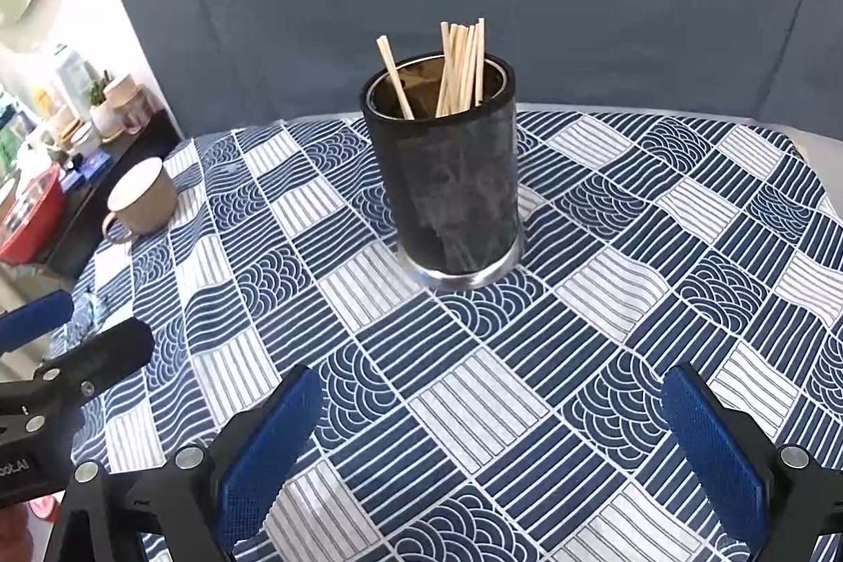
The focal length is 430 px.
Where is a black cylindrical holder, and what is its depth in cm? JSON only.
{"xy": [451, 171], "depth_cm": 27.1}
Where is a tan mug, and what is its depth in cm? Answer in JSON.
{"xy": [144, 196], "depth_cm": 40.8}
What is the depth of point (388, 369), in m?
0.318
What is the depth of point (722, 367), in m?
0.289
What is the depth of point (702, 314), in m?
0.324
